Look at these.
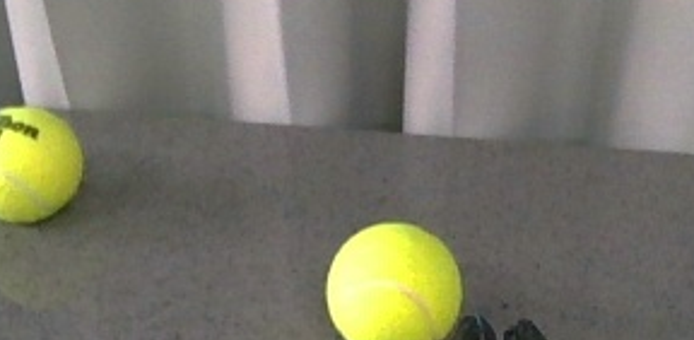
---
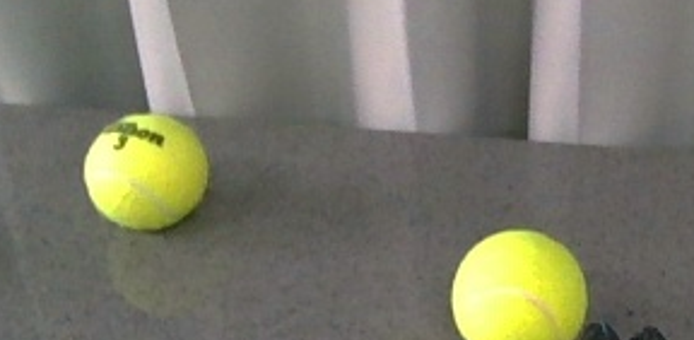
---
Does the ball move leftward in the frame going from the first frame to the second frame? No
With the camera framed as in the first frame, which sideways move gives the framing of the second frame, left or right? Left
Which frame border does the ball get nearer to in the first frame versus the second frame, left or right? Left
